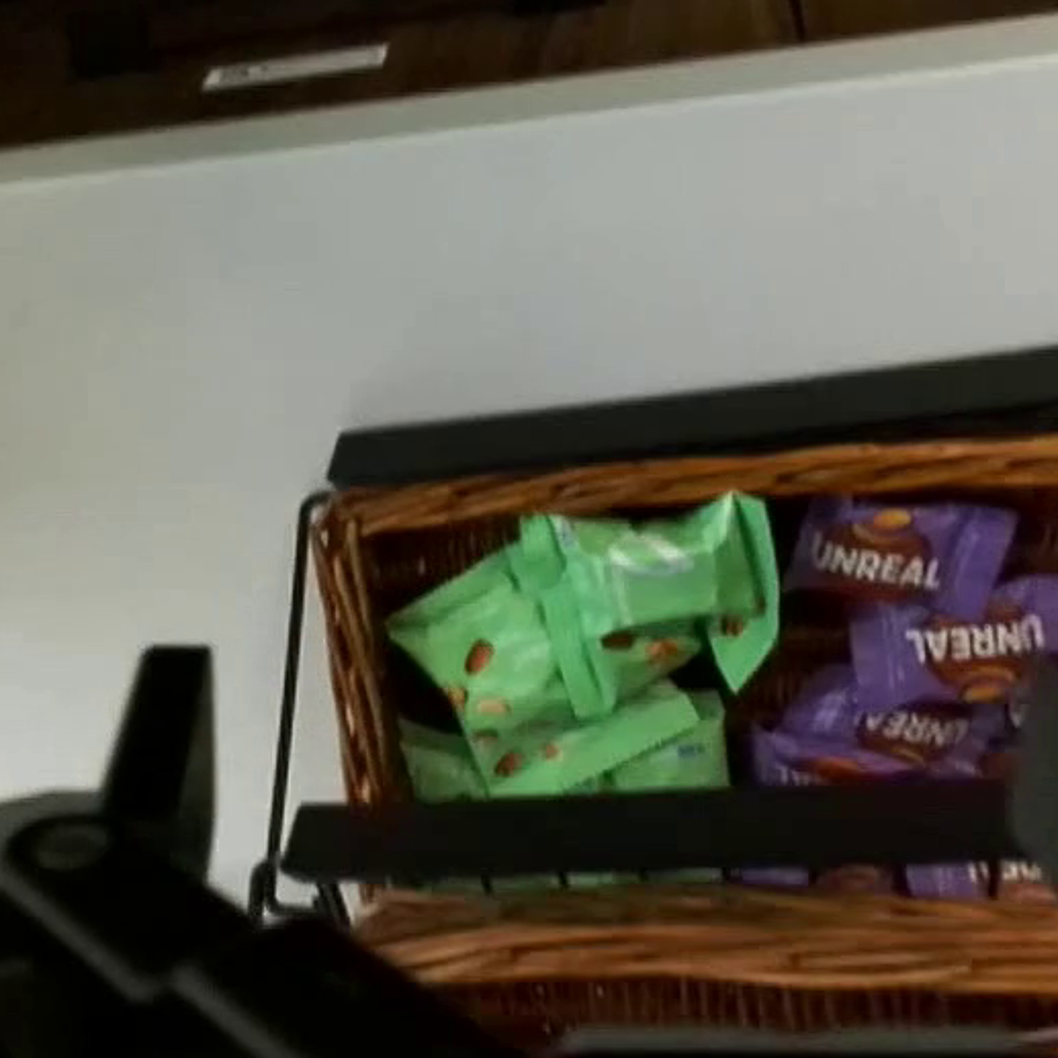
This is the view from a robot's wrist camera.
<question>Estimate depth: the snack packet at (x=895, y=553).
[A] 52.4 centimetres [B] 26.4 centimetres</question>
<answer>[A] 52.4 centimetres</answer>
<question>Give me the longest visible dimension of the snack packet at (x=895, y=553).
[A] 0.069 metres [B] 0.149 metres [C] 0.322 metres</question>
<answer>[A] 0.069 metres</answer>
